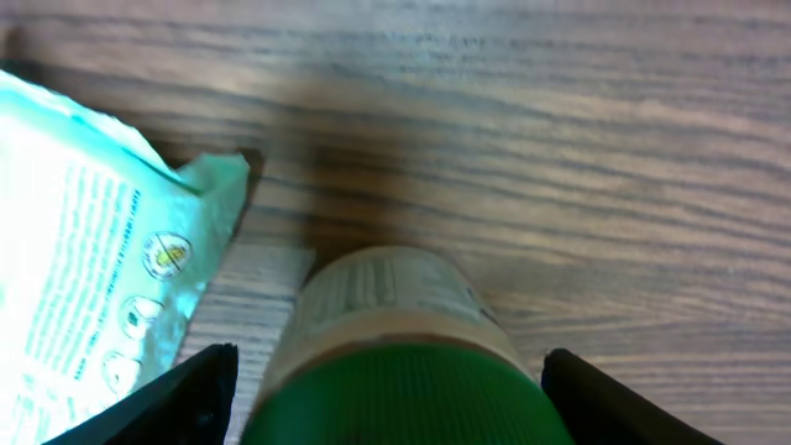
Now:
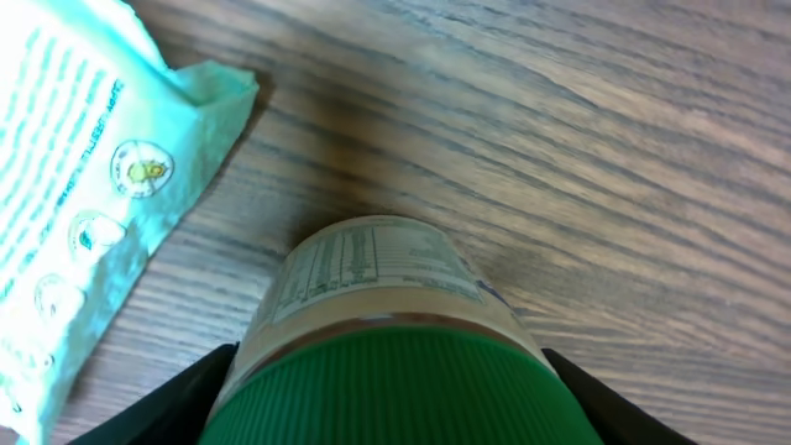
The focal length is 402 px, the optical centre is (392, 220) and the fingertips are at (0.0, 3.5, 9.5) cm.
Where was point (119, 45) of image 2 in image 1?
[132, 160]
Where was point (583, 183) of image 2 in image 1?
[557, 186]
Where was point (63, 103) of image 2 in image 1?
[98, 215]
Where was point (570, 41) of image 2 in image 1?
[514, 66]
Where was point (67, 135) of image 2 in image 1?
[105, 239]
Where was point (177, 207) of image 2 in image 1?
[201, 276]
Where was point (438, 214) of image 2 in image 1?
[427, 238]
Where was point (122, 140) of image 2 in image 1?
[147, 234]
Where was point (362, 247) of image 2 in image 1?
[356, 281]
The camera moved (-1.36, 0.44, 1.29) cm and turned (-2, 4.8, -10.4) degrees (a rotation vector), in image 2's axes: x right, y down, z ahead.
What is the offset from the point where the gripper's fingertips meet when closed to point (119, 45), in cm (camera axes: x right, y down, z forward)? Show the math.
In image 1: (132, 160)
Lens distortion: small
With the camera's turn undone = (132, 160) rotated by (2, -4.8, 10.4) degrees = (97, 89)
Parallax in y = 89 − 45 = 44 px
Pixels from centre = 89 − 220 = -131 px
Depth = (focal length × move down − pixels from centre × move ahead) ÷ parallax = (402 × 0.44 − (-131) × 1.29) ÷ 44 = (176.88 − (-168.99)) ÷ 44 = 345.87 ÷ 44 = 7.9 cm
Right of the camera = (x − centre x) × depth ÷ focal length = (119 − 392) × 7.9 ÷ 402 = -5.4 cm
Down from the camera = (y − centre y) × depth ÷ focal length = (45 − 220) × 7.9 ÷ 402 = -3.4 cm
Offset = (right, down, depth) − fingertips = (-5.4, -3.4, 7.9) − (0.0, 3.5, 9.5) = (-5.4, -6.9, -1.6) cm
If I closed now, would that point be between the fingertips? no
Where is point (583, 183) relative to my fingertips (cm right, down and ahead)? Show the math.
In image 1: (557, 186)
Lens distortion: small
With the camera's turn undone = (557, 186) rotated by (2, -4.8, 10.4) degrees = (524, 200)
Parallax in x = 524 − 583 = -59 px
Pixels from centre = 524 − 392 = 132 px
Depth = (focal length × move right − pixels from centre × move ahead) ÷ parallax = (402 × (-1.36) − 132 × 1.29) ÷ (-59) = (-546.72 − 170.28) ÷ (-59) = -717 ÷ (-59) = 12.2 cm
Right of the camera = (x − centre x) × depth ÷ focal length = (583 − 392) × 12.2 ÷ 402 = 5.8 cm
Down from the camera = (y − centre y) × depth ÷ focal length = (183 − 220) × 12.2 ÷ 402 = -1.1 cm
Offset = (right, down, depth) − fingertips = (5.8, -1.1, 12.2) − (0.0, 3.5, 9.5) = (5.8, -4.6, 2.7) cm
If I closed now, would that point be between the fingertips? no
